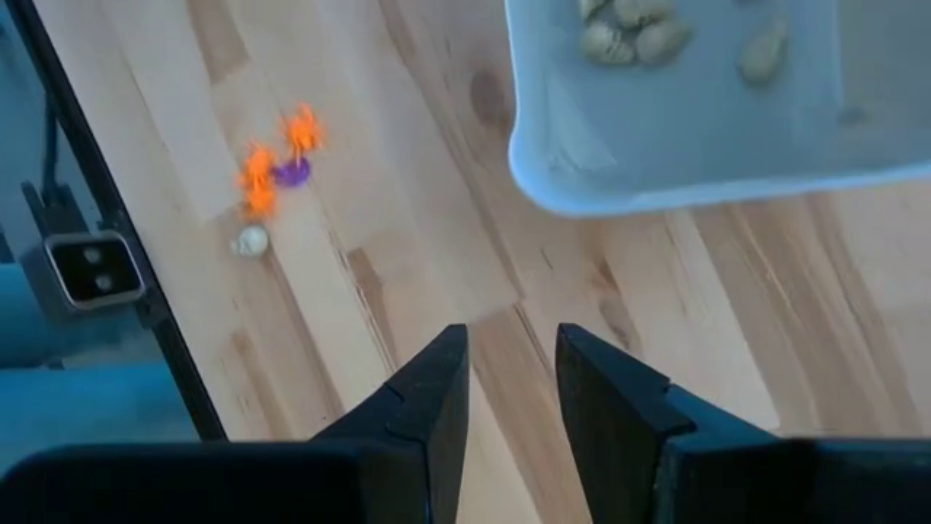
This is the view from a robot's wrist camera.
To avoid the small whitish trinket seen at (x=605, y=48), does the gripper go right or left?
a. left
b. right
a.

Keeping the small whitish trinket seen at (x=605, y=48) where it is, which way must the purple trinket seen at (x=293, y=173) be moved to reach it, right or left?
a. left
b. right
b.

Should the gripper go down or up in the frame to widen its gap from the small whitish trinket seen at (x=605, y=48)?
a. down
b. up
a.

Judging by the image, which way, down or up, should the small whitish trinket seen at (x=605, y=48) go to reach the purple trinket seen at (x=293, y=173)?
a. down
b. up
a.

Assess: does a 80 millimetres forward motion of the gripper leave the fingertips short of the purple trinket seen at (x=293, y=173)?
a. No
b. Yes
b.

With a forward move of 200 millimetres, do the fingertips end up short of where they'd be level with the small whitish trinket seen at (x=605, y=48)?
a. No
b. Yes
a.

